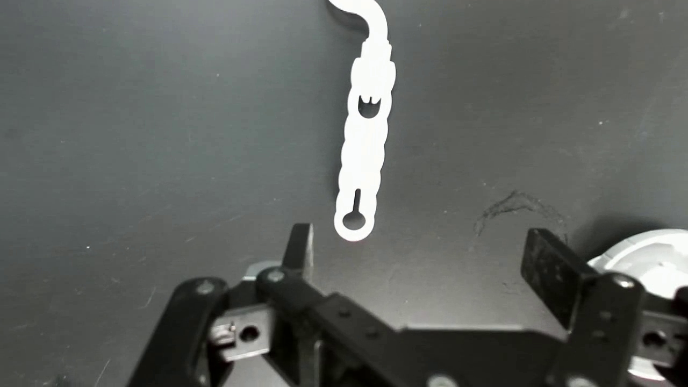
Depth reading at the white-handled brush at pixel (364,142)? In inches, please. 8.2
Depth reading at the dark desk at pixel (161,134)? In inches, please. 8.5
Depth reading at pixel (458,187)? In inches, please. 8.8
Depth reading at pixel (289,280)? In inches, please. 4.5
